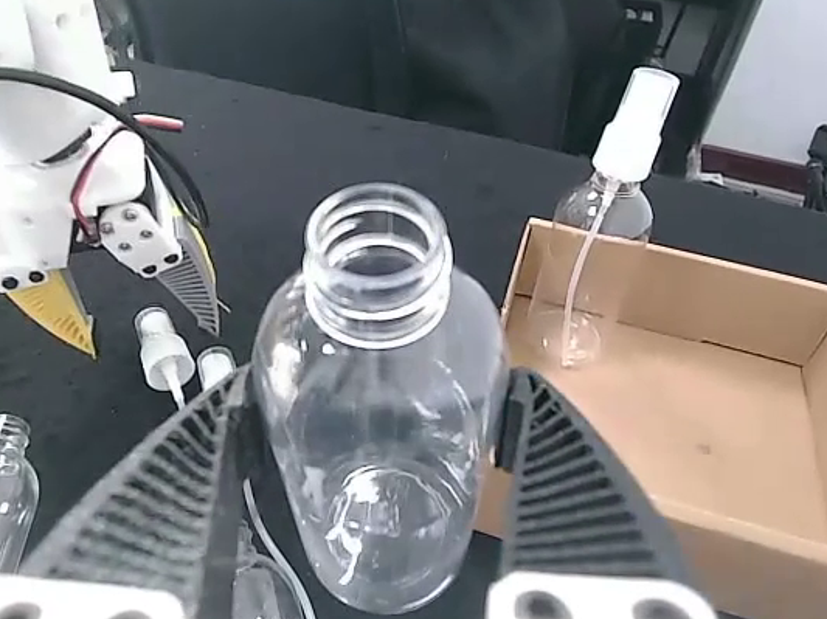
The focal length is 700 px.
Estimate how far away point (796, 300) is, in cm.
32.8
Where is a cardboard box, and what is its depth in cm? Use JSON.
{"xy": [723, 391], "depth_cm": 33.4}
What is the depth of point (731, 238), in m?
0.409
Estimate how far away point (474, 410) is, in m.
0.113
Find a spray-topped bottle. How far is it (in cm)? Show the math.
Position in the image: (585, 272)
Edge pixels: (561, 201), (649, 230)
Apparent span = √((649 - 561)² + (230 - 201)²) = 93 px
Physical span ≈ 4.0 cm
Distance from the camera = focal length · physical span / apparent span = 700 · 4.0 / 93 = 30.1 cm
